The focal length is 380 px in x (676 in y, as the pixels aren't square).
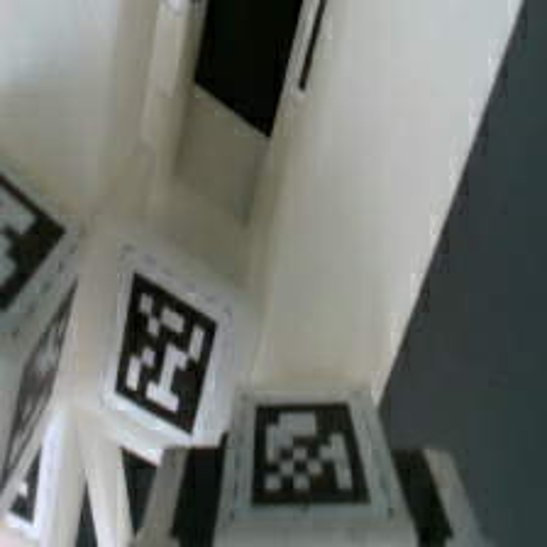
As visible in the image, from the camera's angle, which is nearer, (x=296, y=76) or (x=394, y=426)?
(x=296, y=76)

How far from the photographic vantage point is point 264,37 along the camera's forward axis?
0.171 metres

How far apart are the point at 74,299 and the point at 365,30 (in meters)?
0.068

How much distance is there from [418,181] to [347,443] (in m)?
0.036

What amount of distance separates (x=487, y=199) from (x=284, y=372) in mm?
143

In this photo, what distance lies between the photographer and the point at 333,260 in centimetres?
8.6

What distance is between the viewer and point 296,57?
15.1 cm

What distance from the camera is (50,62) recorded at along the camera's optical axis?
0.077 m

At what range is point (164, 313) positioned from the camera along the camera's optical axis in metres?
0.090

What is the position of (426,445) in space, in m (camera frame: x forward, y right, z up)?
(0.216, 0.083, -0.055)

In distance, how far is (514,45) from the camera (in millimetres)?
175

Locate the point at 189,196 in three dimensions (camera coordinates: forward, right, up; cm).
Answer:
(17.3, -4.0, 1.8)

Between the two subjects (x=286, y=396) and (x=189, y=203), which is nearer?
(x=286, y=396)

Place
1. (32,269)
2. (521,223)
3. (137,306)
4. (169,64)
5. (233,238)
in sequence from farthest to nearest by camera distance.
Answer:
(521,223) > (233,238) > (169,64) > (137,306) > (32,269)

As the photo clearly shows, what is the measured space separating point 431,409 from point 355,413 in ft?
0.513

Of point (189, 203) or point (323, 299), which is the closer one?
point (323, 299)

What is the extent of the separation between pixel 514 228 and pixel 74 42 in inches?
7.71

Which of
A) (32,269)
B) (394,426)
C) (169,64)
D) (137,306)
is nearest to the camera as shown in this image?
(32,269)

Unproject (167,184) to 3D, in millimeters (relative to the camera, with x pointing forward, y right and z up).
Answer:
(168, -48, 21)

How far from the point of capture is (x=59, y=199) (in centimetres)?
8.3

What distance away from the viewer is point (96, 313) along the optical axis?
89 mm

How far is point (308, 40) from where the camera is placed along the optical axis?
0.492 ft

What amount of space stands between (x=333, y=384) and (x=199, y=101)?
0.384ft
